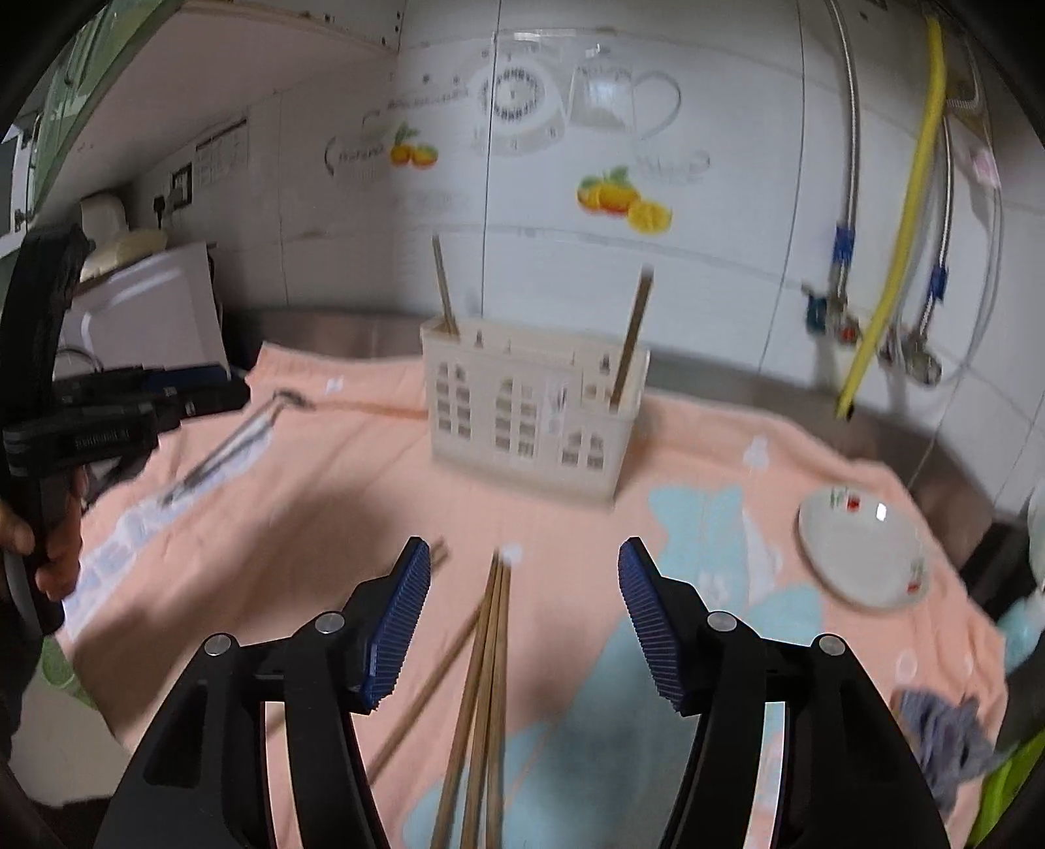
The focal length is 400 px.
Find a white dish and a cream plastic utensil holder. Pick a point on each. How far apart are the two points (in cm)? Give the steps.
White dish: pixel (857, 537), depth: about 31.7 cm
Cream plastic utensil holder: pixel (516, 399), depth: about 32.8 cm
Gap across the image: about 39.8 cm
Depth gap = 32.8 - 31.7 = 1.1 cm
Straight-line distance = sqrt(gap across the image^2 + depth gap^2) = sqrt(39.8^2 + 1.1^2) = 39.8 cm
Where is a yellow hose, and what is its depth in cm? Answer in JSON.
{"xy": [847, 387], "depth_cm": 35.2}
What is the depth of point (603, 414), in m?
0.314
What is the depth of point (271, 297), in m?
0.523
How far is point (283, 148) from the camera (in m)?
0.377
